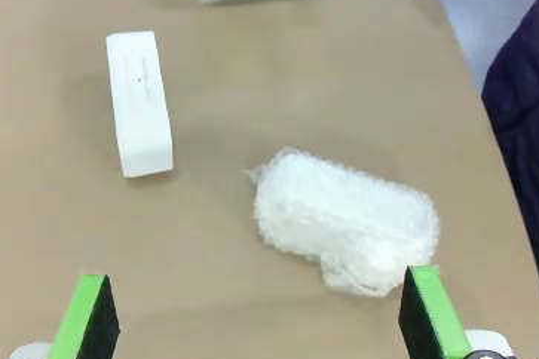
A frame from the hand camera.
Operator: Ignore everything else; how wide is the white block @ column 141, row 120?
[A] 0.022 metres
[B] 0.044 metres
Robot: [B]
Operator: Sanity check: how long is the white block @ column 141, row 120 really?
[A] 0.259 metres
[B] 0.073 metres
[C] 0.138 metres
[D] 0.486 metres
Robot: [C]
